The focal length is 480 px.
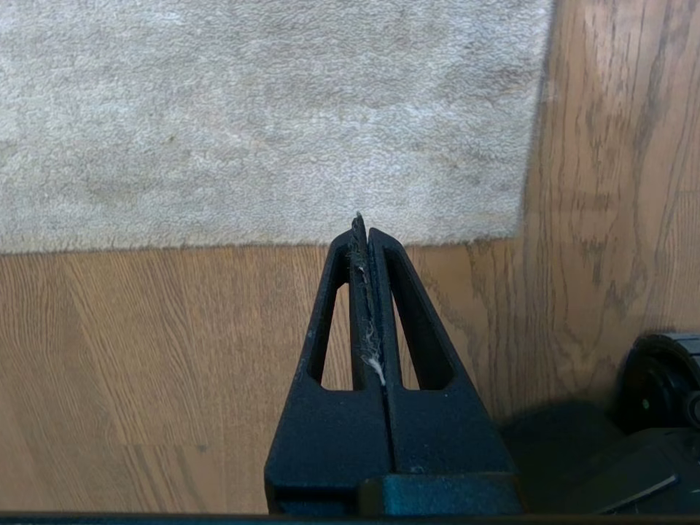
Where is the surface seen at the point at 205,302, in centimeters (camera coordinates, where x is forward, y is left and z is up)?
(52.2, 16.2, -4.5)

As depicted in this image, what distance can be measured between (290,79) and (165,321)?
30.1 centimetres

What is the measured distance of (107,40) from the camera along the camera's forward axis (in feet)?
1.343

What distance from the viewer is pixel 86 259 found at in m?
0.502

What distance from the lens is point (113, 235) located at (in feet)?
1.584

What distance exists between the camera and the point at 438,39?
0.408 metres

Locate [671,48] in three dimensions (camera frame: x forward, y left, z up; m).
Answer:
(0.425, -0.278, 0.186)

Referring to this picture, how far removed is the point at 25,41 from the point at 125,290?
258mm

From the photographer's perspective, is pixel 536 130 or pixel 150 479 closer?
pixel 536 130

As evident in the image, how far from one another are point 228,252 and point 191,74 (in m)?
0.178

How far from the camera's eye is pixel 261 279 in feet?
1.678

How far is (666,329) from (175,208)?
21.53 inches

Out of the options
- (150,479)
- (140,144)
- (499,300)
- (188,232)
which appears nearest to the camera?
(140,144)

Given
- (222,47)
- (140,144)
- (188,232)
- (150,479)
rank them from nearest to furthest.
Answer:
(222,47) → (140,144) → (188,232) → (150,479)

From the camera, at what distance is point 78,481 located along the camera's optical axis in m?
0.634

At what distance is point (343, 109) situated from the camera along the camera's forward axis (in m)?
0.432

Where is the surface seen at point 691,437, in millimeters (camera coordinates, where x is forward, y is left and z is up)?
(369, -259, -133)

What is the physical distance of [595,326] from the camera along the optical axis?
0.537 meters

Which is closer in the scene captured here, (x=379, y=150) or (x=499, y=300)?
(x=379, y=150)

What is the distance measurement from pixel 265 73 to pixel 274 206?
123 mm

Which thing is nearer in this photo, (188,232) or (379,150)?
(379,150)

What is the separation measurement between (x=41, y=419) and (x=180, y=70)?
490 mm

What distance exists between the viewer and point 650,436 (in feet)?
1.210
